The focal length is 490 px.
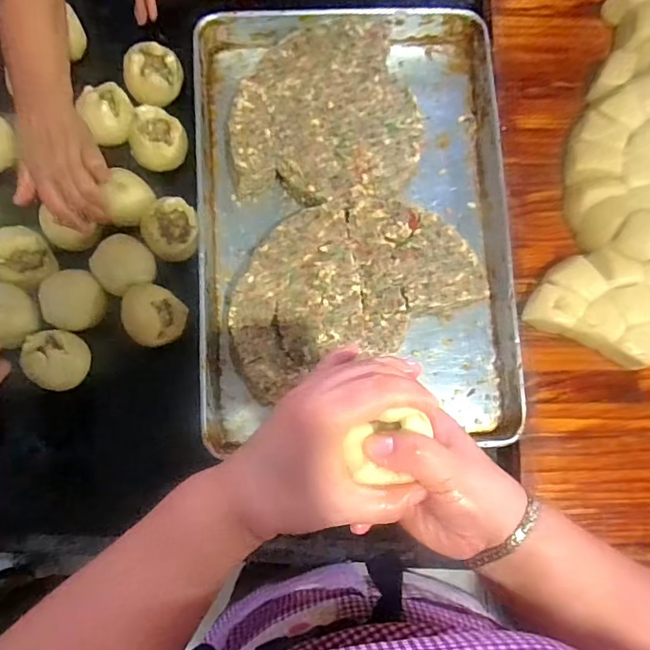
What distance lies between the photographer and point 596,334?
596 mm

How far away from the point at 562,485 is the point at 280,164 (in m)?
0.552

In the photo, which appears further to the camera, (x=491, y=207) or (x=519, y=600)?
(x=491, y=207)

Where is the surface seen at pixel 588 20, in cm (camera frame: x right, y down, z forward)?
(37.5, -42.7, 75.9)

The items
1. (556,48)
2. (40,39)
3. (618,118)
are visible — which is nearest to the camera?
(40,39)

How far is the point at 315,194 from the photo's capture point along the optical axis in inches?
26.05

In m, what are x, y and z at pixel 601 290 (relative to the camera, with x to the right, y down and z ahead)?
(0.335, -0.038, 0.605)

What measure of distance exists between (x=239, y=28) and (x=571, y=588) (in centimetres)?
77.5

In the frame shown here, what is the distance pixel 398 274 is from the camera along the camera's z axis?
633mm

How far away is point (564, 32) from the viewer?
0.752m

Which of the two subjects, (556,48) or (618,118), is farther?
(556,48)

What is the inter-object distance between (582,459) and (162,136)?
2.241ft

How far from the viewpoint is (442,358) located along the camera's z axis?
0.663m

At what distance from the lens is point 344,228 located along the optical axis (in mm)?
640

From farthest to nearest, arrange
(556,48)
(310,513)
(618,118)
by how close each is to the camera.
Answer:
(556,48), (618,118), (310,513)

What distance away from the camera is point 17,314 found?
611mm

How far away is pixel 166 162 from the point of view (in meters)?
0.685

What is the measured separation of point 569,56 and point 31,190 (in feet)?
2.429

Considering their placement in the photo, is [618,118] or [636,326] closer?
[636,326]

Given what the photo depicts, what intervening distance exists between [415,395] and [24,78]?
0.565 metres

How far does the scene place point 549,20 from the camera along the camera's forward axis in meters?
0.758

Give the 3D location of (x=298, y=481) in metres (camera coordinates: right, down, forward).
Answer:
(-0.016, 0.094, 0.279)

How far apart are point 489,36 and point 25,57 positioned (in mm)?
591
